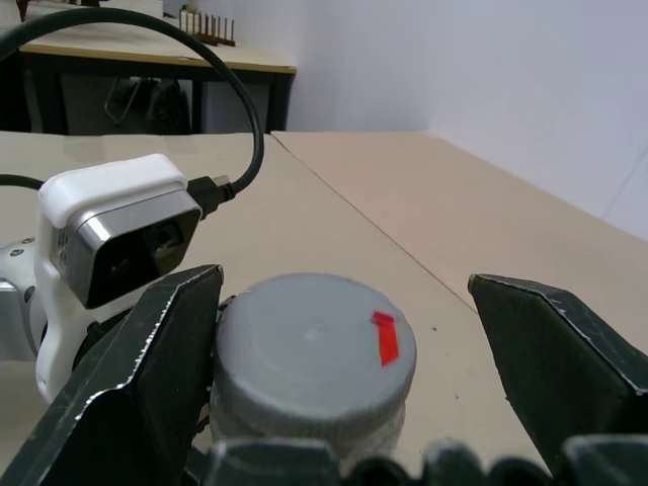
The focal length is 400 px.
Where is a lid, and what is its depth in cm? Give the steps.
Pixel: (313, 344)
Edge pixels: (217, 349), (414, 362)
Size in pixels = sqrt((414 - 217)**2 + (362 - 349)**2) = 197 px
True size ~ 4.3 cm
Depth = focal length * true size / size in pixels = 400 * 4.3 / 197 = 8.7 cm
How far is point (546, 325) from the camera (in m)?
0.072
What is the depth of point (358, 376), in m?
0.081
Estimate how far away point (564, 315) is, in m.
0.069
